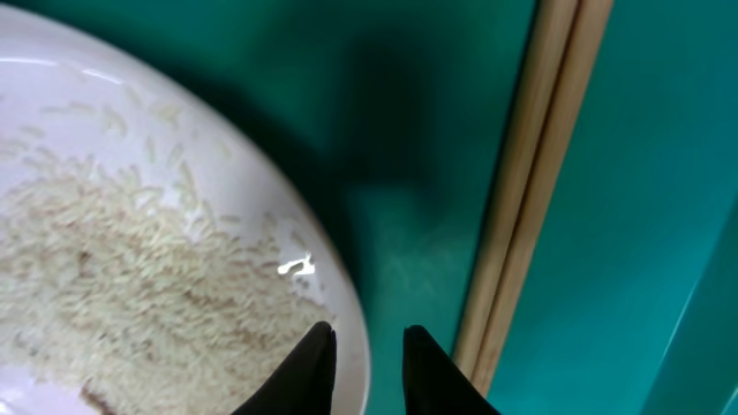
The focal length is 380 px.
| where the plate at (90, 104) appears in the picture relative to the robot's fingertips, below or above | above |
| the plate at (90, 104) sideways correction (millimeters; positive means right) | -73 |
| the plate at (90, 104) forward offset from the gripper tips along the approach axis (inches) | 1.2 |
